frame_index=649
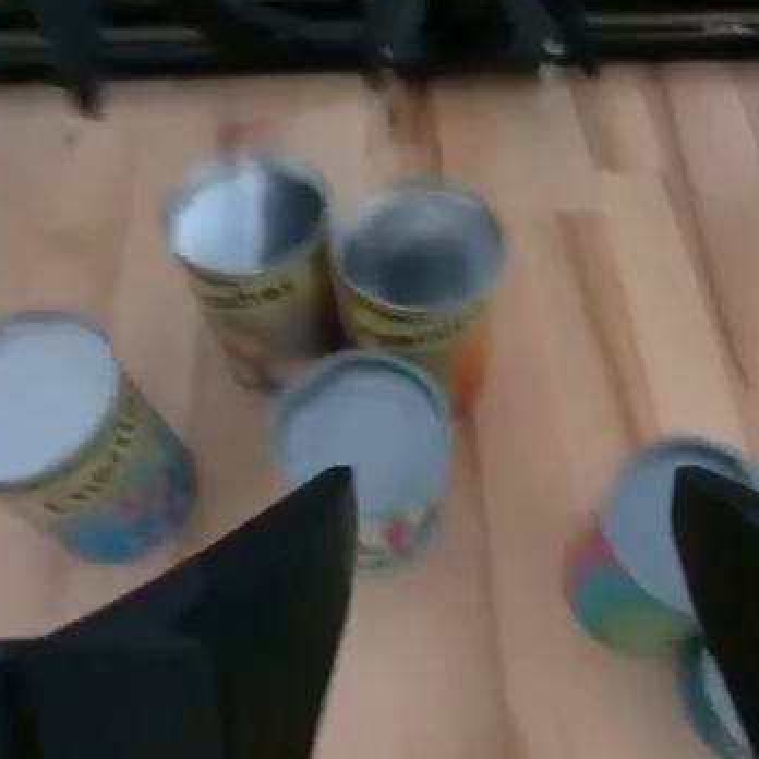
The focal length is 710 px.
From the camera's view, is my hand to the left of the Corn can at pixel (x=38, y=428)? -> No
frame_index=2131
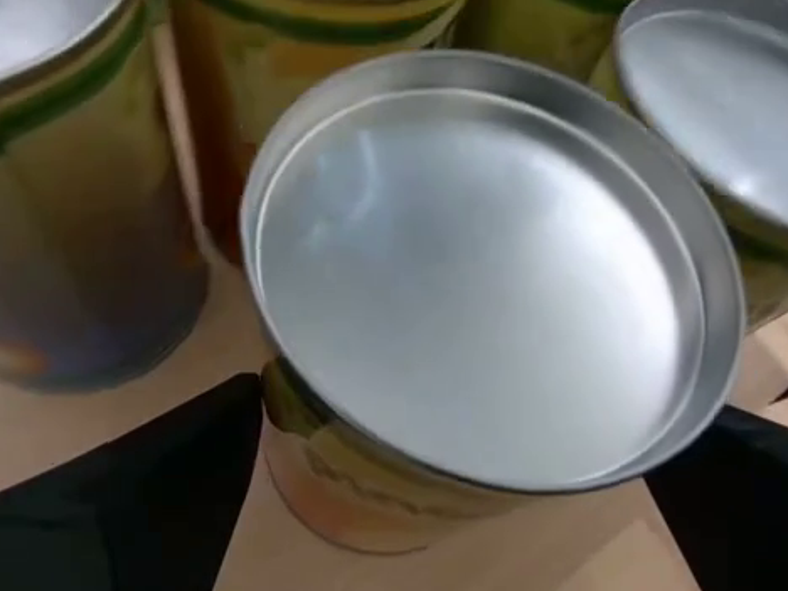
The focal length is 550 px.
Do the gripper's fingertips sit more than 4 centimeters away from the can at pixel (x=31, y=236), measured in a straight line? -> Yes
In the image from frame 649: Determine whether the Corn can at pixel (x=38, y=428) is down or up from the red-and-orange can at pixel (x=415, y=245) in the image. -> down
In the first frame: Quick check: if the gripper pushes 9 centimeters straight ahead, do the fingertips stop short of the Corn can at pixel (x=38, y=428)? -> Yes
